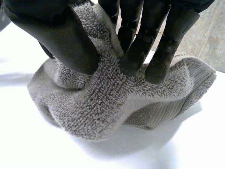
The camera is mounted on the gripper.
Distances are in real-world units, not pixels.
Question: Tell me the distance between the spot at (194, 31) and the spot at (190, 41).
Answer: Around 44 millimetres

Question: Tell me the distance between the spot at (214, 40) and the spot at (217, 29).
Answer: Around 43 millimetres

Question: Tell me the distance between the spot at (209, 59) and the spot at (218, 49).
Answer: Around 46 millimetres

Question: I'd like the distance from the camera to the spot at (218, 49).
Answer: Around 540 millimetres

